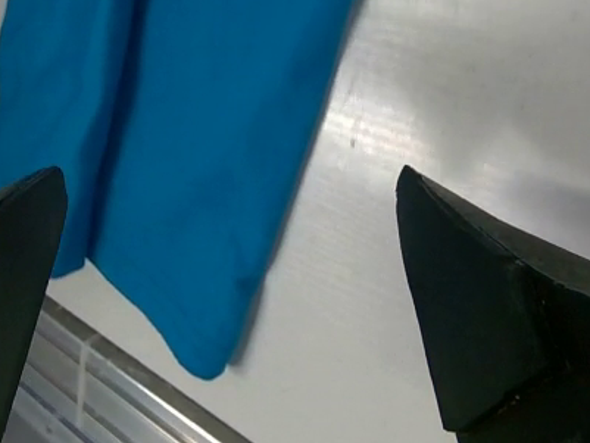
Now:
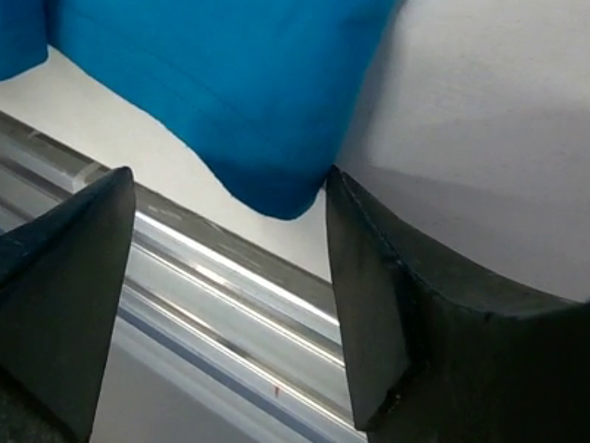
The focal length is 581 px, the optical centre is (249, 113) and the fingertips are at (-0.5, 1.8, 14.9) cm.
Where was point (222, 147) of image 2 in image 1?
[174, 332]
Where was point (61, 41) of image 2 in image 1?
[99, 260]
